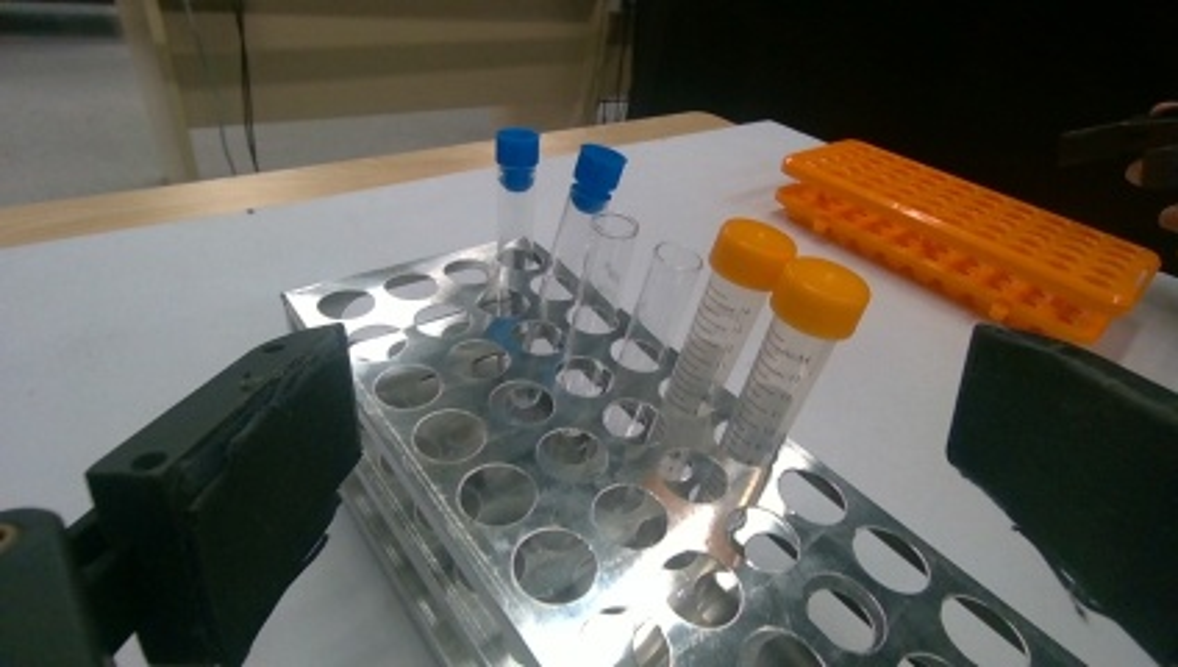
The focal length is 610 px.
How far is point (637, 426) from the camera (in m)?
0.178
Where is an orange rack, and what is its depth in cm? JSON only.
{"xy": [1040, 270], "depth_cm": 37.2}
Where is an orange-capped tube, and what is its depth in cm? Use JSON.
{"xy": [754, 248], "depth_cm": 15.1}
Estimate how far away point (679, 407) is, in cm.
18.4
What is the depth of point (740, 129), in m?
0.693
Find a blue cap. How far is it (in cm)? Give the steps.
Position in the image: (598, 159)
Edge pixels: (581, 209), (607, 148)
Size in the image = sqrt((607 - 581)^2 + (209 - 148)^2) = 66 px
True size ≈ 2.2 cm
Distance from the camera = focal length * true size / size in the image = 610 * 2.2 / 66 = 20.3 cm
